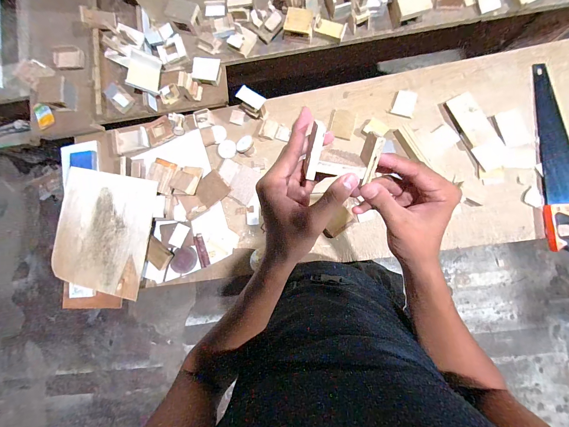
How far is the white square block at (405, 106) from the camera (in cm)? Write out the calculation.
Edge pixels: (408, 90), (400, 116)
Physical span ≈ 7.9 cm
Apparent span = sqrt((408 - 400)^2 + (116 - 90)^2) = 27 px
Focal length ≈ 250 px
Distance = focal length * physical span / apparent span = 250 * 7.9 / 27 = 73.1 cm
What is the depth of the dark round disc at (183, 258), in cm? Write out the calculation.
Edge pixels: (183, 246), (183, 274)
Physical span ≈ 8.4 cm
Apparent span = 274 - 246 = 28 px
Distance = focal length * physical span / apparent span = 250 * 8.4 / 28 = 75.0 cm
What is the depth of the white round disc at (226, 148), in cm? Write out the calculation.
Edge pixels: (217, 149), (236, 149)
Physical span ≈ 6.0 cm
Apparent span = 236 - 217 = 19 px
Distance = focal length * physical span / apparent span = 250 * 6.0 / 19 = 78.9 cm
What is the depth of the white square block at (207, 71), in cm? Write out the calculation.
Edge pixels: (191, 71), (220, 71)
Physical span ≈ 8.5 cm
Apparent span = 220 - 191 = 29 px
Distance = focal length * physical span / apparent span = 250 * 8.5 / 29 = 73.3 cm
